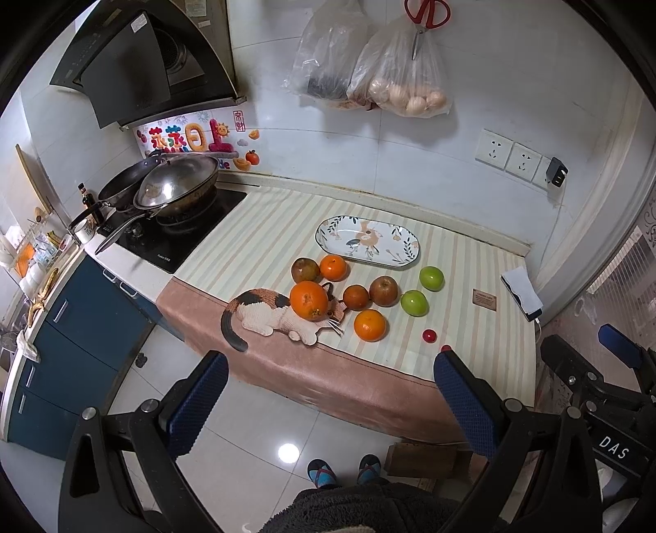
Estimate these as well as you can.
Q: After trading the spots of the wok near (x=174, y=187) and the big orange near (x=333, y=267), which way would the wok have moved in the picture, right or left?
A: right
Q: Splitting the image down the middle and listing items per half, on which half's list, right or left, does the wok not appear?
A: right
